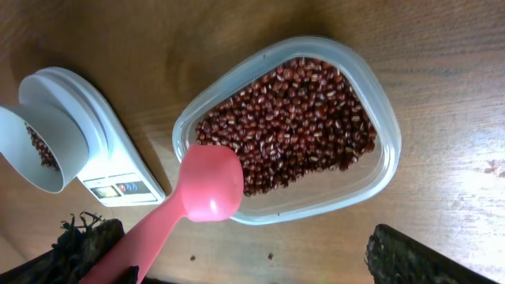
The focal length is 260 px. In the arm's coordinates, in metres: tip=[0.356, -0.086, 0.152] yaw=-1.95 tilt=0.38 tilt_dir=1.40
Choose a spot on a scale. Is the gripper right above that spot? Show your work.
Scale: pixel (114, 176)
Going straight down, the gripper lands at: (311, 113)
Gap right in the picture ≈ -0.270 m
Gap up in the picture ≈ -0.149 m
Picture right, in the arm's axes = (cos(yaw), sin(yaw)) = (cos(-1.95), sin(-1.95)) = (-0.370, -0.929)
Picture up, in the arm's axes = (-sin(yaw), cos(yaw)) = (0.929, -0.370)
Move = gap right · picture right + gap up · picture up = -0.270 · (-0.370, -0.929) + (-0.149) · (0.929, -0.370) = (-0.039, 0.306) m
Goal = tip + move = (0.356, -0.086) + (-0.039, 0.306) = (0.317, 0.220) m
Length of the move = √((-0.039)² + 0.306²) = 0.308 m
Lined up (within 0.02 m)? 0.308 ≥ 0.02, so no
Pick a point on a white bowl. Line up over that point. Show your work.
White bowl: pixel (55, 127)
Going straight down, the gripper lands at: (311, 113)
Gap right in the picture ≈ -0.281 m
Gap up in the picture ≈ -0.052 m
Picture right, in the arm's axes = (cos(yaw), sin(yaw)) = (cos(-1.95), sin(-1.95)) = (-0.370, -0.929)
Picture up, in the arm's axes = (-sin(yaw), cos(yaw)) = (0.929, -0.370)
Move = gap right · picture right + gap up · picture up = -0.281 · (-0.370, -0.929) + (-0.052) · (0.929, -0.370) = (0.056, 0.280) m
Goal = tip + move = (0.356, -0.086) + (0.056, 0.280) = (0.412, 0.194) m
Length of the move = √(0.056² + 0.280²) = 0.286 m
Lined up already (within 0.02 m)? 0.286 ≥ 0.02, so no
